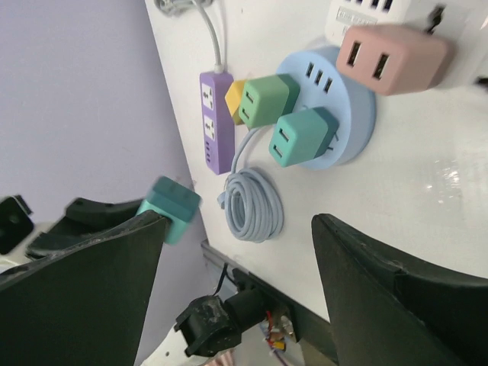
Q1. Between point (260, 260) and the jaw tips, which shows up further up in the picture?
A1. the jaw tips

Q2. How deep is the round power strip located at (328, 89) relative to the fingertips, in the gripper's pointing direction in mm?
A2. 131

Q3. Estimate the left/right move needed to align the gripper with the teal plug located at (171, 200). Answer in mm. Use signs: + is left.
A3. 52

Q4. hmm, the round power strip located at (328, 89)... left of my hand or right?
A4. right

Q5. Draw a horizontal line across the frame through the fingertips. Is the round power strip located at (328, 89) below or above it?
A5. above

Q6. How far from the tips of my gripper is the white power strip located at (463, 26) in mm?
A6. 150

